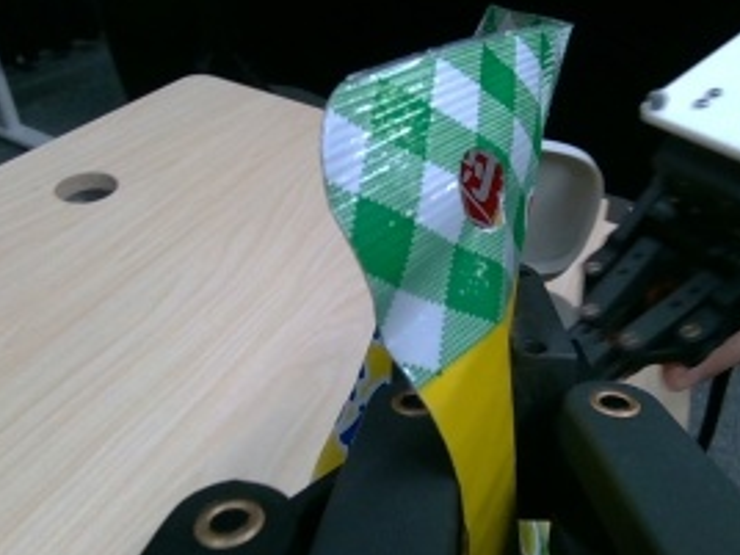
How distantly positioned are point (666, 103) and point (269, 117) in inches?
20.41

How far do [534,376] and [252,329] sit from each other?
0.360 meters

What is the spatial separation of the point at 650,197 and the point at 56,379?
0.357 metres

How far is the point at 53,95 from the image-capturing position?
6.925 ft

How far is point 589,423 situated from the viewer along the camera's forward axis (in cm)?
6.7

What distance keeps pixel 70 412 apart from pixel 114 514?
0.077 metres

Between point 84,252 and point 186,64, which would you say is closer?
point 84,252

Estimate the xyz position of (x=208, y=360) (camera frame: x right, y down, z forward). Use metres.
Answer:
(-0.105, 0.054, 0.405)

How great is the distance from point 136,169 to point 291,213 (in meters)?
0.158

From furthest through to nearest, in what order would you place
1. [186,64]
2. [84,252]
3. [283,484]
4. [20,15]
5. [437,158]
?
1. [20,15]
2. [186,64]
3. [84,252]
4. [283,484]
5. [437,158]

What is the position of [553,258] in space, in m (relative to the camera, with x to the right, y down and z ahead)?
(0.102, -0.011, 0.324)

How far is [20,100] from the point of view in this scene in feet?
6.776

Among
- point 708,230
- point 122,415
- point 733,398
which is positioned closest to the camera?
point 708,230

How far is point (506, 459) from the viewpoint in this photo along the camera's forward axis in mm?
70

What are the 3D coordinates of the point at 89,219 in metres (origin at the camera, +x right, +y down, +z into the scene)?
(-0.228, -0.048, 0.510)

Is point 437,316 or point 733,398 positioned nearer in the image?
point 437,316

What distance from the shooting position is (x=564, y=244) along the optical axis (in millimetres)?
319

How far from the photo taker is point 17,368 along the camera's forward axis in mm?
392

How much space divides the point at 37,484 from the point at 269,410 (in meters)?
0.126

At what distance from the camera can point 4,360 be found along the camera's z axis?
1.301ft

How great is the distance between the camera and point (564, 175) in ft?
0.965

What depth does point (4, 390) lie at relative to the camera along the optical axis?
37.9 centimetres

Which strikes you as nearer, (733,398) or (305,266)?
(305,266)
